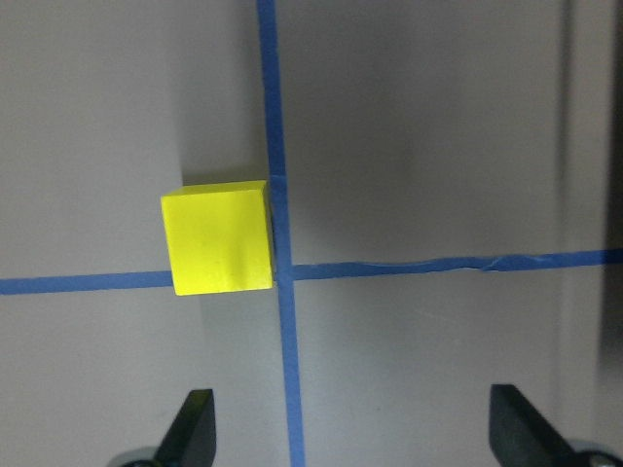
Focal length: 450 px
how far in front of the tool tip is the block seen at (217, 224), along the approach
In centimeters, please. Answer in JSON.
=> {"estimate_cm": 6.8}
Which way, up or down in its own camera frame, should the end effector shift to point directly at the block seen at (217, 224)? Answer in JSON.
=> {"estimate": "up"}
Does the block seen at (217, 224) appear on the right-hand side relative to the gripper? Answer in JSON.
=> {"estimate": false}
